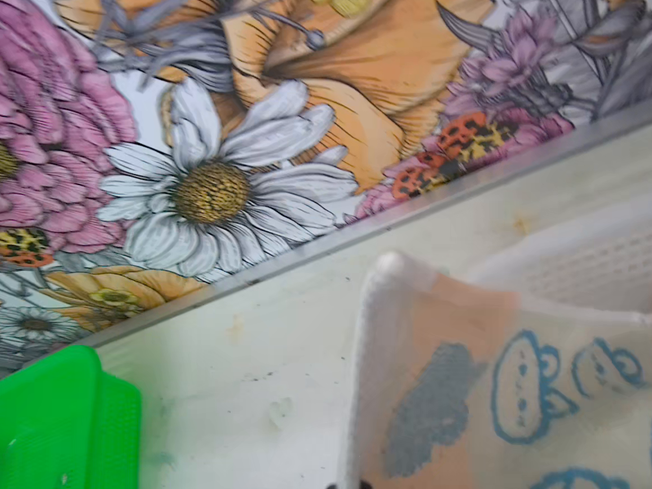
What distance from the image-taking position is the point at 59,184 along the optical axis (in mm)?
421

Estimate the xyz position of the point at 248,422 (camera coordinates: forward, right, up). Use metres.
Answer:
(0.448, -0.093, -0.204)

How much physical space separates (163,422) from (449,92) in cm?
51.6

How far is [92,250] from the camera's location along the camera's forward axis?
1.692ft

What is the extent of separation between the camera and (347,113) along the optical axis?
1.264 feet

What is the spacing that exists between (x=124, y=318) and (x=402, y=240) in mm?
508

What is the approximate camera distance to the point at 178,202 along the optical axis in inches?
18.08

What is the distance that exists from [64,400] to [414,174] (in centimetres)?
59.1

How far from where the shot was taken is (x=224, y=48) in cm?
32.7

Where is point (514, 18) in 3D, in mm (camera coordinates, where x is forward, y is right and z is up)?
(326, 157, 173)

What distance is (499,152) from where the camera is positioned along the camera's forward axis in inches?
17.77

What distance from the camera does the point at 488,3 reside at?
315mm

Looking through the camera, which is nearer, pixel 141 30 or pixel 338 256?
pixel 141 30

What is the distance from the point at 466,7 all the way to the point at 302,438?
0.413 metres

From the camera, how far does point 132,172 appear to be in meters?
0.419

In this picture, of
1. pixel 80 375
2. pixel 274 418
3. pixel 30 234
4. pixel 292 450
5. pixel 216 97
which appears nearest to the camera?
pixel 216 97

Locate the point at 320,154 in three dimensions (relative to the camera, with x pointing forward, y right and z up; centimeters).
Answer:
(42.4, -0.5, 8.7)

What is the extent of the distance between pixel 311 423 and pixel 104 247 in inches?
13.39

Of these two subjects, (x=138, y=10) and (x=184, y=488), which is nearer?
(x=138, y=10)

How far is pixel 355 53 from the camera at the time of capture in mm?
339

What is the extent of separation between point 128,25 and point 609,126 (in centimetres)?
46.4

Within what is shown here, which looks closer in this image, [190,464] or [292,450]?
[292,450]

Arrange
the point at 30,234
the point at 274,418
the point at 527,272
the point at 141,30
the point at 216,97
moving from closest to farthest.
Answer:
the point at 527,272
the point at 141,30
the point at 216,97
the point at 274,418
the point at 30,234
